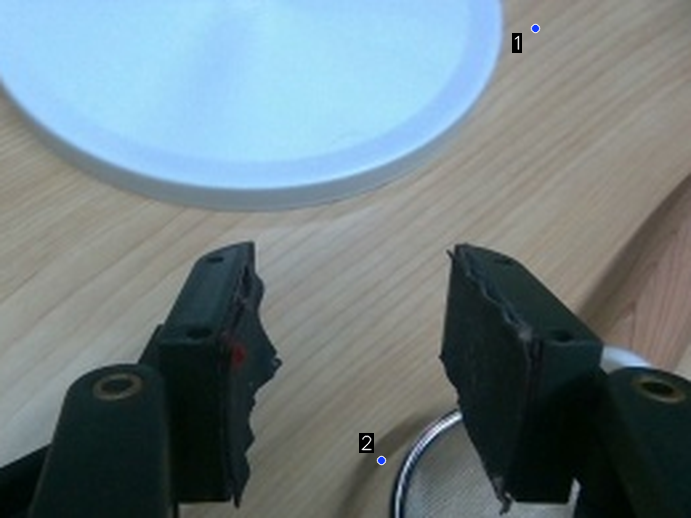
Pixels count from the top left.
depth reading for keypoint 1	10 inches
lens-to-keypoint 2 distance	6 inches
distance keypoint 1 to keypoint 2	8 inches
